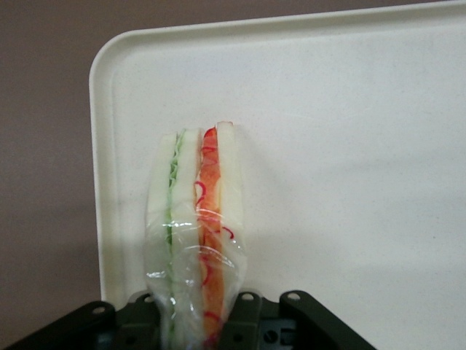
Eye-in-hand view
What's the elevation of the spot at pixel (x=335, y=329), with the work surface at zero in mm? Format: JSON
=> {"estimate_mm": 105}
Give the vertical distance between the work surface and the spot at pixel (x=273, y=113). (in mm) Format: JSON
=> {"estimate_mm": 0}
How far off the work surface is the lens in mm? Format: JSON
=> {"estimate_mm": 196}
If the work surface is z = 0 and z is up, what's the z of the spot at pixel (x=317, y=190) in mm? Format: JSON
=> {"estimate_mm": 0}
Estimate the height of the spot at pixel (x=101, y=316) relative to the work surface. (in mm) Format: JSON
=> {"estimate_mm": 100}
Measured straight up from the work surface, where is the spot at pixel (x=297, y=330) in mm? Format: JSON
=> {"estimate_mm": 93}
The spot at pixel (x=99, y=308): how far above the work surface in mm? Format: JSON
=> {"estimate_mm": 95}
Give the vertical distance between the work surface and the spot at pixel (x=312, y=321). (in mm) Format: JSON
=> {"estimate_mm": 101}
